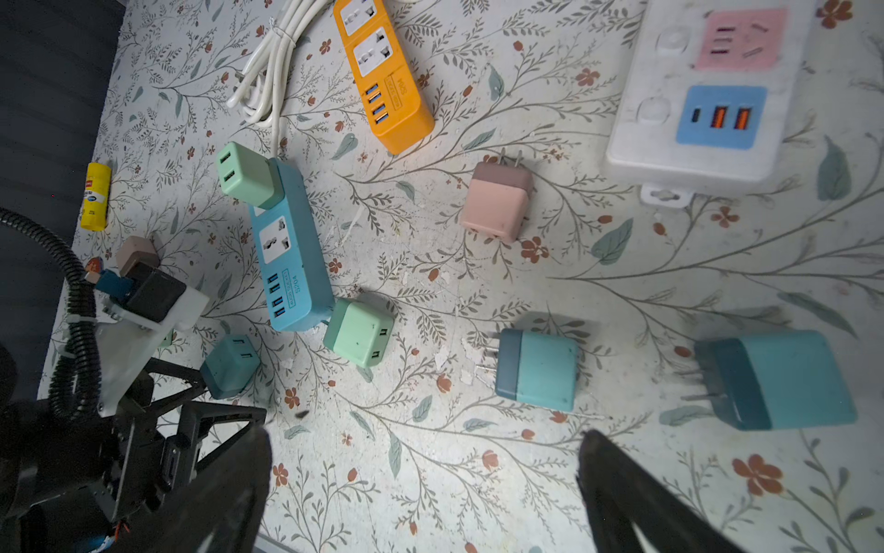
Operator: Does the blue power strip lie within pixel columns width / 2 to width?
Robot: no
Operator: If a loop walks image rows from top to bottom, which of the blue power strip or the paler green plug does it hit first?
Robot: the blue power strip
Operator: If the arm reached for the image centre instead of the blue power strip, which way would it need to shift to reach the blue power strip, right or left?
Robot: left
